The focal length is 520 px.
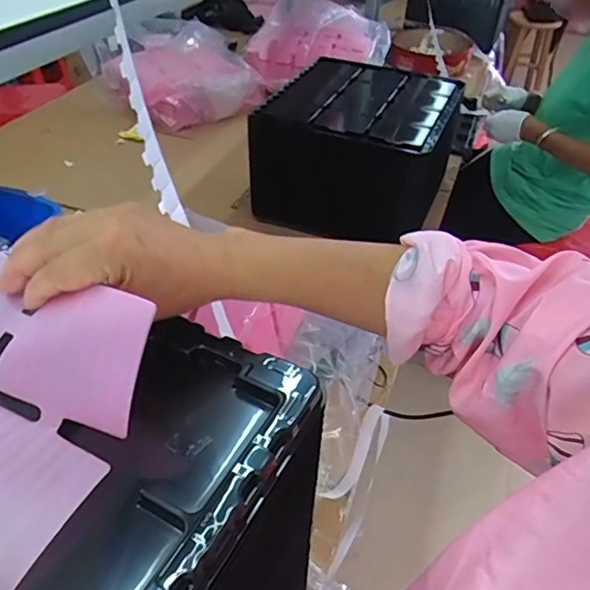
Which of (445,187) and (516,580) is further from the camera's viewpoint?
(445,187)

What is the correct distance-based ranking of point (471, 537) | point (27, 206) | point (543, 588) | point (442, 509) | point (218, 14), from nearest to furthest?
point (543, 588) → point (471, 537) → point (27, 206) → point (442, 509) → point (218, 14)

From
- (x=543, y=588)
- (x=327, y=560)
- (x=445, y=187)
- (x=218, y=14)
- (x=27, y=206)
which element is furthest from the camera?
(x=218, y=14)

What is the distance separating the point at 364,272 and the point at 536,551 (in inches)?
6.78

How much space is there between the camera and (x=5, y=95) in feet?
7.254

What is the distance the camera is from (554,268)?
1.091ft

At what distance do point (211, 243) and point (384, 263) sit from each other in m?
0.109

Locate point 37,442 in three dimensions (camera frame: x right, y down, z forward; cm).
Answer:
(-13.1, 7.5, 26.4)

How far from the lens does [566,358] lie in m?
0.269

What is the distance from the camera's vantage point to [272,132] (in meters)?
0.985

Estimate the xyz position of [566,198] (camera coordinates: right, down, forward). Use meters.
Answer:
(0.686, -0.242, 1.312)

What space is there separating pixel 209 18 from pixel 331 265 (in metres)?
2.183

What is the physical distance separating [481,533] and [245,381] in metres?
0.143

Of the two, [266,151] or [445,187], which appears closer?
[266,151]

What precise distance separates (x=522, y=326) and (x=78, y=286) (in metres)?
0.252

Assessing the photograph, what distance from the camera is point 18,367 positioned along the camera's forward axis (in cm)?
28.4

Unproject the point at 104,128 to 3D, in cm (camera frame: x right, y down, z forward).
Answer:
(-50.7, -44.4, 138.6)

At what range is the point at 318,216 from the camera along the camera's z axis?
1.106 metres

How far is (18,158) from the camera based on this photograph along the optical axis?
50.18 inches

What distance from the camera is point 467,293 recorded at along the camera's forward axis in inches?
12.82

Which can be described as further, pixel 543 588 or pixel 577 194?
pixel 577 194

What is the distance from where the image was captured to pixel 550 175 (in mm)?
1313

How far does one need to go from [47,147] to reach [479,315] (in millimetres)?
1282
